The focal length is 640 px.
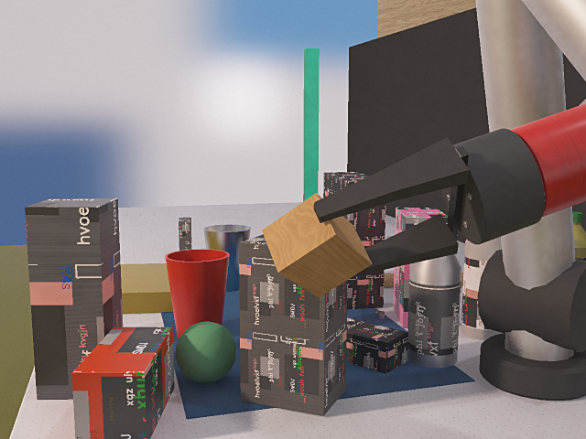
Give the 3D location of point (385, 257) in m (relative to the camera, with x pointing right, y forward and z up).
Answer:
(0.069, 0.480, -0.029)

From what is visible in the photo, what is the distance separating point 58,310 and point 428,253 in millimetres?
395

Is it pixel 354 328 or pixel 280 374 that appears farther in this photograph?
pixel 354 328

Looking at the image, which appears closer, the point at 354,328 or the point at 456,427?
the point at 456,427

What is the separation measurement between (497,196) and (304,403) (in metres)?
0.32

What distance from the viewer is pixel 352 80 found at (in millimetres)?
2253

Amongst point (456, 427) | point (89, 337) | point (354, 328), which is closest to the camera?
point (456, 427)

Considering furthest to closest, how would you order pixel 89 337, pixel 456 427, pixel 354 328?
1. pixel 354 328
2. pixel 89 337
3. pixel 456 427

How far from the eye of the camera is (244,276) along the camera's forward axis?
64.8 centimetres

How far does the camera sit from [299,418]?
634 mm

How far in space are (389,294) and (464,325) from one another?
8.87 inches

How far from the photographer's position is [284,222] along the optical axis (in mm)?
437

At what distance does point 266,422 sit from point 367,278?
0.40 meters

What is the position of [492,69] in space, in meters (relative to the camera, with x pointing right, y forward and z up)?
(0.190, 0.606, 0.144)

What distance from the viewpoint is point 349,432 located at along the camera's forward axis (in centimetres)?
60.5

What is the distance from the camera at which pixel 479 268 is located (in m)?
0.84

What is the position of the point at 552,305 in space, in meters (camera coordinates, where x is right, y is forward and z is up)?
(0.269, 0.653, -0.089)

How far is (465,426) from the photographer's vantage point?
61.2 cm

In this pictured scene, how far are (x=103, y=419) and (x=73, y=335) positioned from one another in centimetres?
12.4

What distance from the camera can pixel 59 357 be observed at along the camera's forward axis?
2.218 feet

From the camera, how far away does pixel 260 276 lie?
0.64m

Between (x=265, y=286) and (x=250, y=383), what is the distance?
0.347 feet
